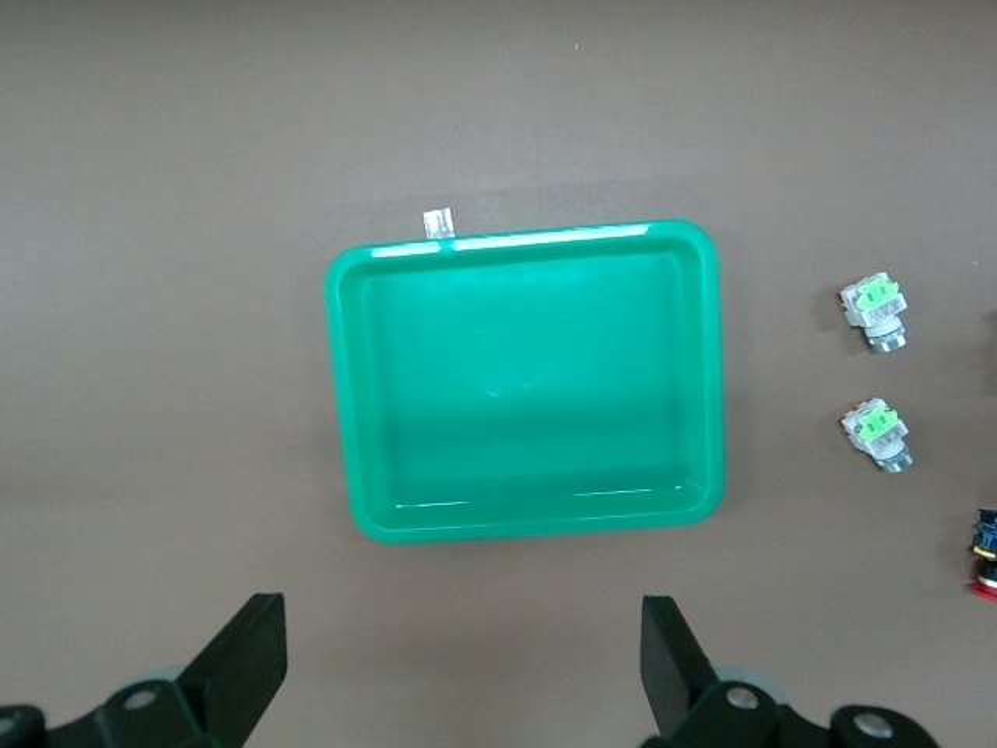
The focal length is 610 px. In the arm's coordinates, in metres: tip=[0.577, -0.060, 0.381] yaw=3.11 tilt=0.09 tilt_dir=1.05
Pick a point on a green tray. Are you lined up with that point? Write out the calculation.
Green tray: at (522, 382)
Spot straight below the gripper: (509, 379)
Error right in the picture ≈ 0.012 m
Error up in the picture ≈ -0.003 m
Picture right, in the arm's axes = (cos(yaw), sin(yaw)) = (cos(3.11), sin(3.11)) = (-1.000, 0.032)
Picture up, in the arm's axes = (-sin(yaw), cos(yaw)) = (-0.032, -1.000)
Move = error right * picture right + error up * picture up = 0.012 * (-1.000, 0.032) + (-0.003) * (-0.032, -1.000) = (-0.012, 0.003) m
Goal = tip + move = (0.577, -0.060) + (-0.012, 0.003) = (0.565, -0.057) m
Distance to move = sqrt((-0.012)^2 + 0.003^2) = 0.012 m
Lined up (within 0.02 m)? 0.012 < 0.02, so yes
